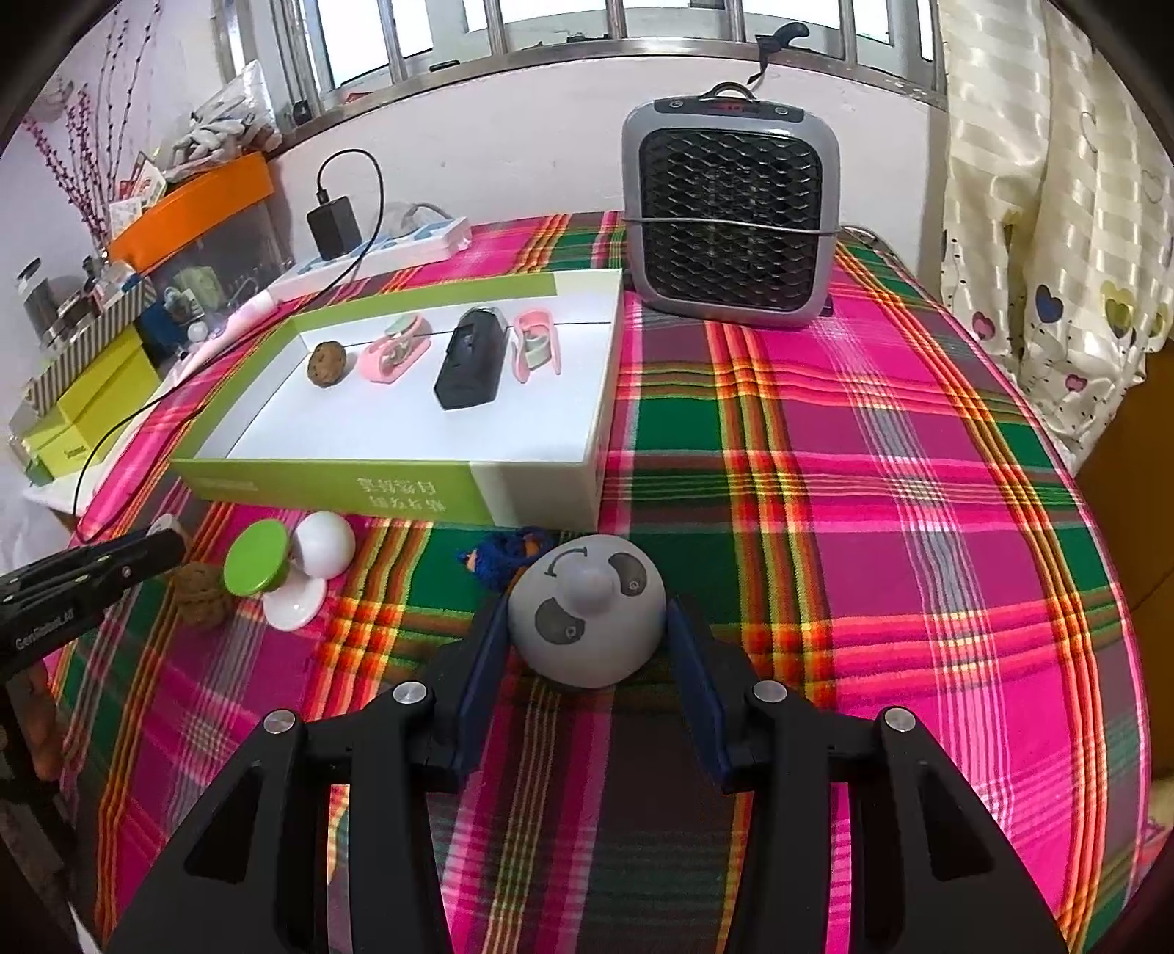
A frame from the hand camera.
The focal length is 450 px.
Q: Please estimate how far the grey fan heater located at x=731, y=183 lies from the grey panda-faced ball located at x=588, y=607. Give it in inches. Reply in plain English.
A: Going straight from the grey fan heater located at x=731, y=183 to the grey panda-faced ball located at x=588, y=607 covers 8.0 in.
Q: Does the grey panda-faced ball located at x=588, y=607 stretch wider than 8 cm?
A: No.
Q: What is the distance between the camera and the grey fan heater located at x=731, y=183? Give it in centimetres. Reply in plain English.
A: In camera coordinates, the grey fan heater located at x=731, y=183 has a depth of 17.5 cm.
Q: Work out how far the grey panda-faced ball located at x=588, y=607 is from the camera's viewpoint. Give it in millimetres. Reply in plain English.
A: From the viewpoint of this photo, the grey panda-faced ball located at x=588, y=607 is 109 mm away.
